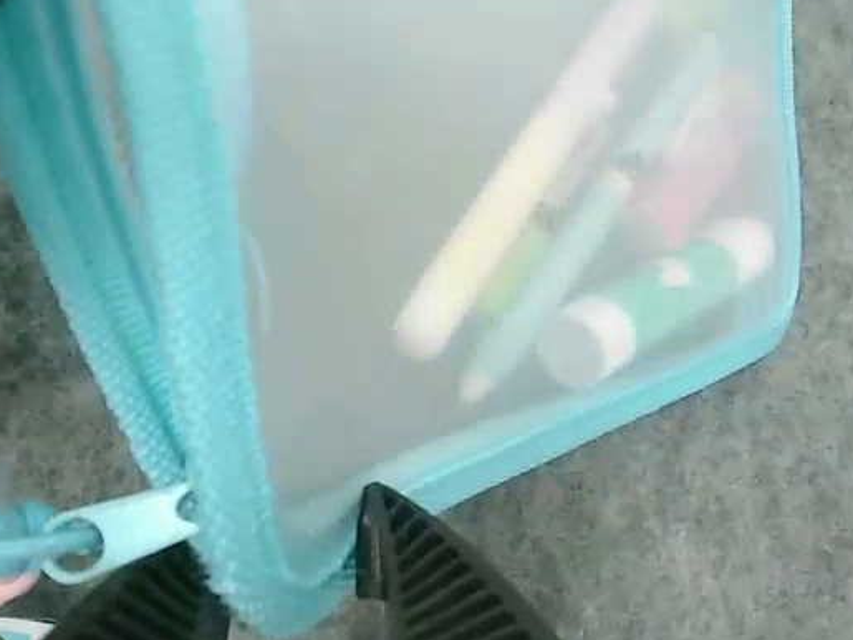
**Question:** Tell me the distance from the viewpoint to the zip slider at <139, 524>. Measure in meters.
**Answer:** ~0.099 meters

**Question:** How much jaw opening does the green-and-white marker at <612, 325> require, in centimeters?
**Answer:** ~2.0 centimeters

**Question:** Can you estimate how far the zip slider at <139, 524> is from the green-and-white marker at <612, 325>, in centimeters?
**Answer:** ~14.7 centimeters

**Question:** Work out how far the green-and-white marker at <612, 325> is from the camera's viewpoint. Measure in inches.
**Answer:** ~8.0 inches

